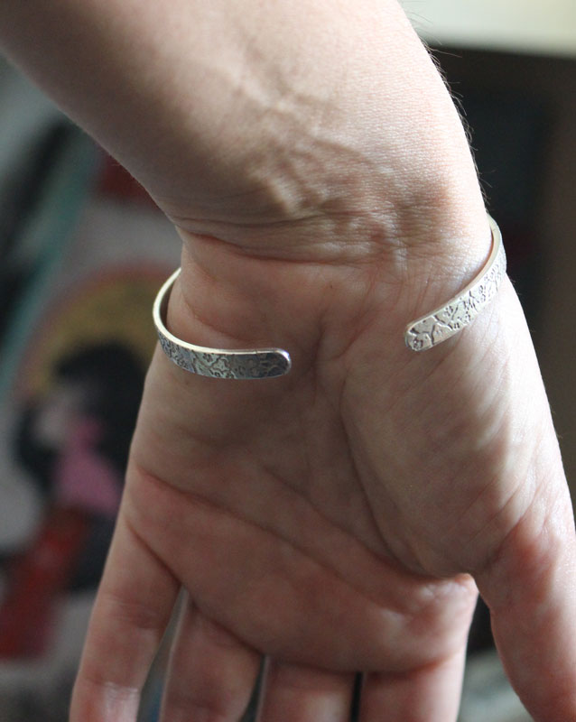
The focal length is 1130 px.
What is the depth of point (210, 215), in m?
0.198
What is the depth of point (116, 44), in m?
0.171
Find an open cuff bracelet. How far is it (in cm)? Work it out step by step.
Pixel: (280, 357)
Opposite edges: (169, 357), (494, 295)
Size in pixels = sqrt((494 - 169)^2 + (357 - 295)^2) = 331 px
Real size: about 5.9 cm
Distance from the camera = focal length * real size / size in pixels = 1130 * 5.9 / 331 = 20.1 cm
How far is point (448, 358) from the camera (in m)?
0.199
